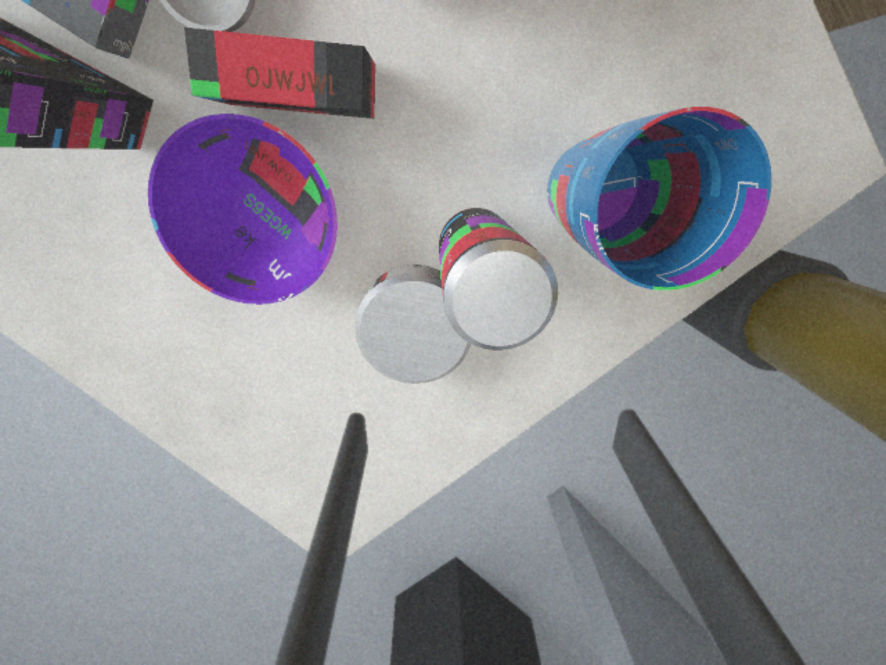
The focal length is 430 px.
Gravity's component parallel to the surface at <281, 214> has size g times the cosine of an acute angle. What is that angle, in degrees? Roughly 90°
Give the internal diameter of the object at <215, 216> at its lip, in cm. Roughly 11.0 cm
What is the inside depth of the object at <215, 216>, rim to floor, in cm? Roughly 3.7 cm
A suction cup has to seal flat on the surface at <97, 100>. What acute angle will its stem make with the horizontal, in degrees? Roughly 0°
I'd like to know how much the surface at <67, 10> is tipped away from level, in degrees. Roughly 0°
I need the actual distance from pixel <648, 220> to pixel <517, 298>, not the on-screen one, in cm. Roughly 14.3 cm
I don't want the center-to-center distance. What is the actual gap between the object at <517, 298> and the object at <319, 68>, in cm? Roughly 8.1 cm
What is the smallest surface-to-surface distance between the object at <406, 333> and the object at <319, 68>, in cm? Roughly 9.9 cm
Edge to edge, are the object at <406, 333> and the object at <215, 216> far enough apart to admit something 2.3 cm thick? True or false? True
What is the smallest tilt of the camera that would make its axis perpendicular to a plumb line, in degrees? Roughly 68°
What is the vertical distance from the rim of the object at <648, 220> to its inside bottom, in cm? Roughly 11.3 cm
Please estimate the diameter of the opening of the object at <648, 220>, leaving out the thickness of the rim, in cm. Roughly 7.6 cm
